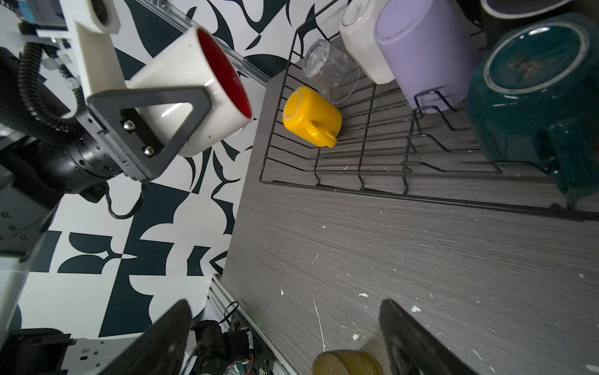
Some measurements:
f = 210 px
**Looking through the camera, how would the yellow mug at 310,116 have to move, left/right, up/down and forward/back, to end up at the black dish rack at 404,152?**
Right by 0.136 m, down by 0.067 m, back by 0.051 m

**The white mug at 192,63: which way does the yellow mug at 310,116 have to move to get there, right or left?**
Left

**If the robot picked up the dark-green mug at 533,95, would it need to carry it left or right to reach the white mug at 192,63?**
Left

